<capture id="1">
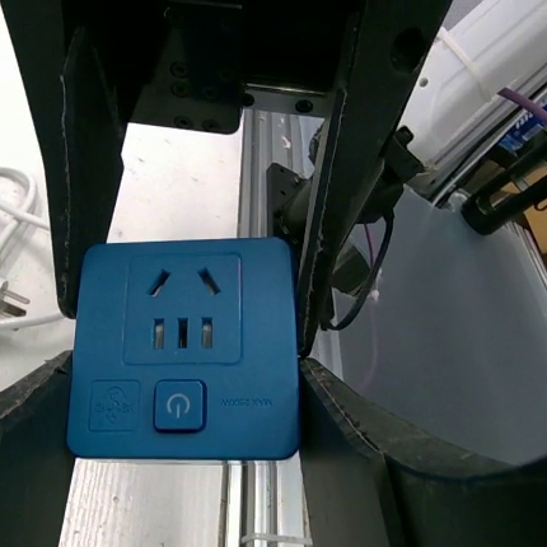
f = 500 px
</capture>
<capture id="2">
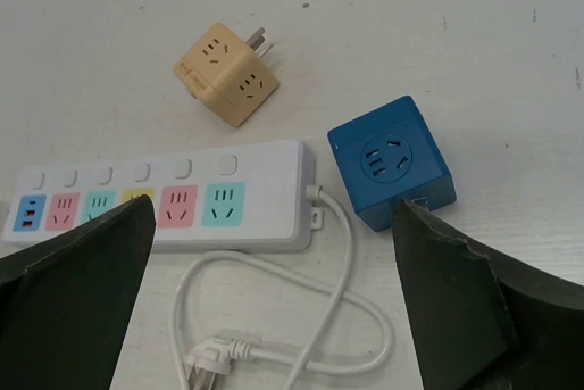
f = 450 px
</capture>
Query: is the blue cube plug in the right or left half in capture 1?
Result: Left.
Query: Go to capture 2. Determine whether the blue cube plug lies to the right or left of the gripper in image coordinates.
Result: Right.
